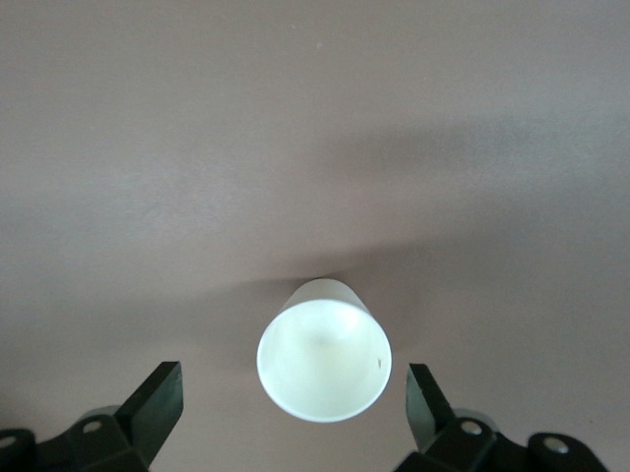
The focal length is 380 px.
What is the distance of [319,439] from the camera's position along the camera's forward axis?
319mm

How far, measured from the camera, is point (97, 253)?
0.292m

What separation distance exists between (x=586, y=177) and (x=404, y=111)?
0.479 ft

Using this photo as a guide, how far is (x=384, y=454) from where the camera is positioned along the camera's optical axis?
32.1 cm

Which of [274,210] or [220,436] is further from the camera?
[220,436]

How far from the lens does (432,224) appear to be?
28.8 centimetres

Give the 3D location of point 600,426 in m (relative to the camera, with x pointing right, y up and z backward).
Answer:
(0.236, -0.156, -0.316)

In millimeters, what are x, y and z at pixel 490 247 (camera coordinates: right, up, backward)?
(132, -5, -291)

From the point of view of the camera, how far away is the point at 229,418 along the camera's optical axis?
1.034 ft

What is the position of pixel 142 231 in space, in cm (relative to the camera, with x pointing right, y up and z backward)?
(-13.4, 0.7, -28.9)

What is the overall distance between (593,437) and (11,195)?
1.653 ft

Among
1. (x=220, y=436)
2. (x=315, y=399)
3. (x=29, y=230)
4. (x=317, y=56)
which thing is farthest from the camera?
(x=220, y=436)

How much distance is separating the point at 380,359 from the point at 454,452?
0.452 ft

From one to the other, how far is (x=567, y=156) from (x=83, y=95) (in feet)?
1.171

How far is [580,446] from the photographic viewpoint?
95 mm

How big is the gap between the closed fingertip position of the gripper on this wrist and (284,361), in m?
0.092

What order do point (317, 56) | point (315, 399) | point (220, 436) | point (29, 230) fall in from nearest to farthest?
point (315, 399), point (317, 56), point (29, 230), point (220, 436)

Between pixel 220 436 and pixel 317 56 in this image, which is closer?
pixel 317 56

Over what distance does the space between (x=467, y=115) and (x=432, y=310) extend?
0.149 meters

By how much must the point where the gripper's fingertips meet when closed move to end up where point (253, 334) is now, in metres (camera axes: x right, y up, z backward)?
(-0.041, -0.013, -0.138)

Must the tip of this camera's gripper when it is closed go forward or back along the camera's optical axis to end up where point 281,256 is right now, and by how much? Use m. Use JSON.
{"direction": "forward", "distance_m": 0.128}

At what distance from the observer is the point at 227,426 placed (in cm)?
31.6

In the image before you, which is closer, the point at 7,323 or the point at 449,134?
the point at 449,134

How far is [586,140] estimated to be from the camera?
10.95 inches

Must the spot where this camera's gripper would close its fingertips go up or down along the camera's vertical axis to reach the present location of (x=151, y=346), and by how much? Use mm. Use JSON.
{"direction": "down", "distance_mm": 23}

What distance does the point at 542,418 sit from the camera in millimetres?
315

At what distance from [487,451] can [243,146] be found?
9.46 inches
